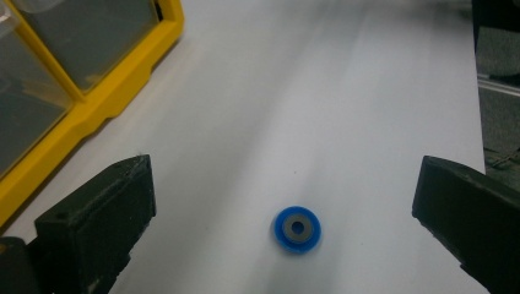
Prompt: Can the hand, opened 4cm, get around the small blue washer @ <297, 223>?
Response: Yep.

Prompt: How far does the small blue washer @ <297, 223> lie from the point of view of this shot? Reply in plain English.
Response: Depth: 17.1cm.

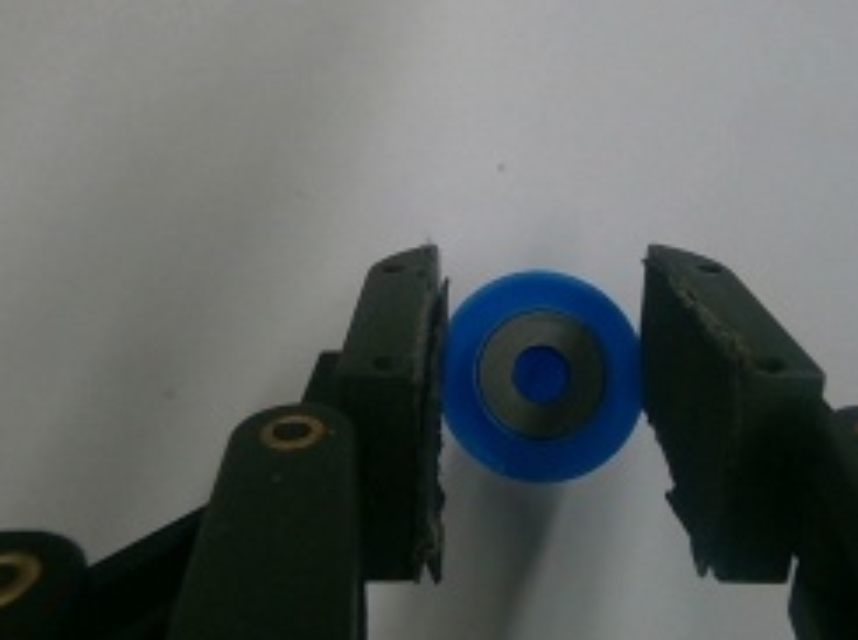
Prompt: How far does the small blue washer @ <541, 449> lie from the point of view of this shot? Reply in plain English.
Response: Depth: 8.7cm.

